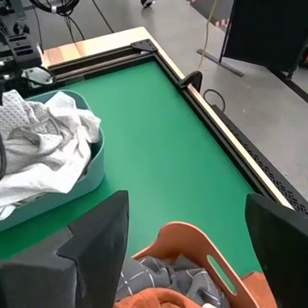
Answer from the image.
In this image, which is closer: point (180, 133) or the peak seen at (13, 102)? peak seen at (13, 102)
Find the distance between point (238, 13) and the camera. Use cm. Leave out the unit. 196.2
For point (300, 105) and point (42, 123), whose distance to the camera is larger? point (300, 105)
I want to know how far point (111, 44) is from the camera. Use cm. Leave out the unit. 85.0
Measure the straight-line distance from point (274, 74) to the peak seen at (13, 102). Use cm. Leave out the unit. 216.4
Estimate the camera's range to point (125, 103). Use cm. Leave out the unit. 70.1
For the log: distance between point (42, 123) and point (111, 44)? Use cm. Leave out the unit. 45.1
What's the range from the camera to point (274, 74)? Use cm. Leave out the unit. 219.4
